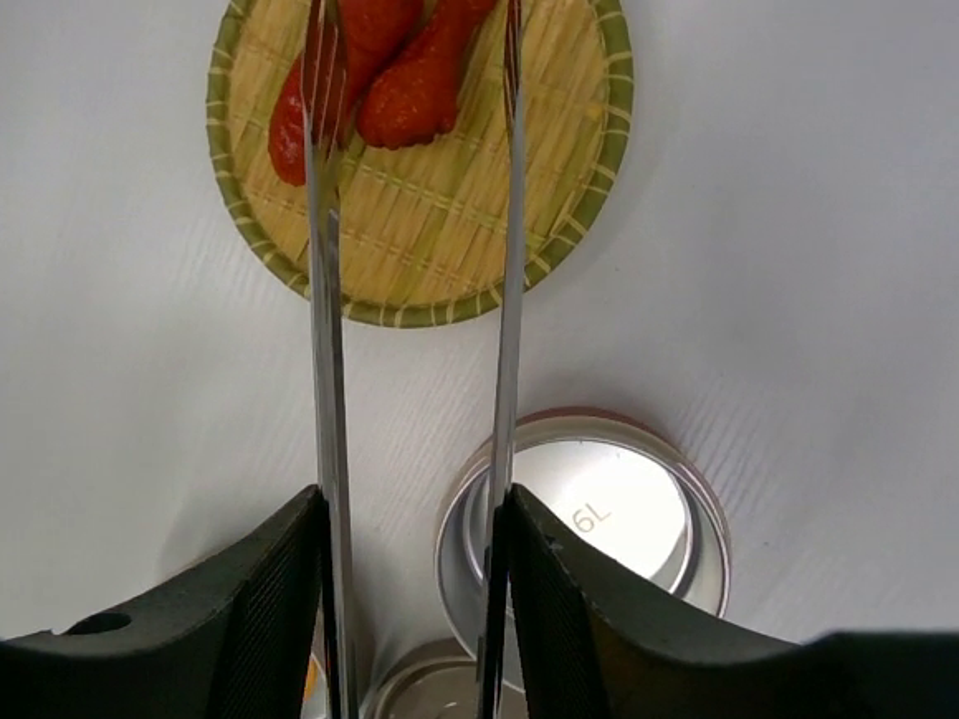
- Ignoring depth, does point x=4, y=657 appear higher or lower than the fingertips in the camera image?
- In the camera image, point x=4, y=657 appears lower than the fingertips.
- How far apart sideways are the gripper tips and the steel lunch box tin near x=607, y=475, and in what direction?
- Should be 81 millimetres right.
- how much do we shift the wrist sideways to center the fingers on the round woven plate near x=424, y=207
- 2 millimetres right or so.
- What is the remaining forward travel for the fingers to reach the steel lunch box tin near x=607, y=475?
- About 76 millimetres along the axis.
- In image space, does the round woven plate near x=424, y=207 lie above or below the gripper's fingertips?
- In the image, the round woven plate near x=424, y=207 is above the gripper's fingertips.
